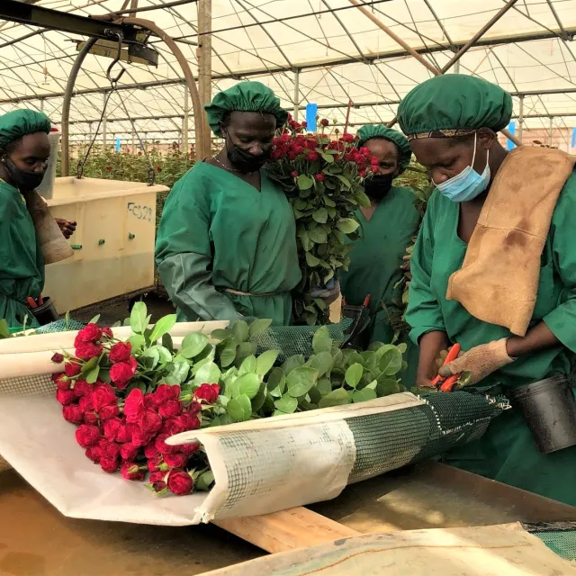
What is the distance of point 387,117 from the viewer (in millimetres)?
16828

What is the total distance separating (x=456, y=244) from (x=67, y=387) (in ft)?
3.78

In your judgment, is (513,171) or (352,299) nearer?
(513,171)

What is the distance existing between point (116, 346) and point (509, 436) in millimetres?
1174

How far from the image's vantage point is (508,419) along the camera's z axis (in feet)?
6.18

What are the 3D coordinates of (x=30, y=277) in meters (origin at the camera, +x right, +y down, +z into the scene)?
(-1.25, -0.05, 3.12)

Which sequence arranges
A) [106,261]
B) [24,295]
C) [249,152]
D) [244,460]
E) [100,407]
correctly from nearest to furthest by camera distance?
1. [244,460]
2. [100,407]
3. [249,152]
4. [24,295]
5. [106,261]

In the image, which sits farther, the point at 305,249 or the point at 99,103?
the point at 99,103

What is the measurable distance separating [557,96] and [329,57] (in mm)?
5473

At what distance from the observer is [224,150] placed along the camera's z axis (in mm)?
2471

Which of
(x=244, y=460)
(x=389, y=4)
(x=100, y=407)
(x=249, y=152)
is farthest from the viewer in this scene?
(x=389, y=4)

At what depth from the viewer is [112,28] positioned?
3.97 m

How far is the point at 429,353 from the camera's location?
199cm

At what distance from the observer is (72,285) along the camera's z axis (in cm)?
502

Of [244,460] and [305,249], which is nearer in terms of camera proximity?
[244,460]

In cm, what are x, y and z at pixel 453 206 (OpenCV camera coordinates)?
(50, -25, 196)

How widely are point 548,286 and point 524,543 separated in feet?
2.78

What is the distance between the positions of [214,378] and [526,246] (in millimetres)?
885

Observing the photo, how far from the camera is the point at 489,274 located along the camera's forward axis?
5.70 feet

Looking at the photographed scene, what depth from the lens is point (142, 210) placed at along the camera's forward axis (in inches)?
219

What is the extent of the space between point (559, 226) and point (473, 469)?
77 cm

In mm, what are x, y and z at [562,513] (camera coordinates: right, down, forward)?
(541, 445, 1266)

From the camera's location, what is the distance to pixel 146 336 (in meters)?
1.58
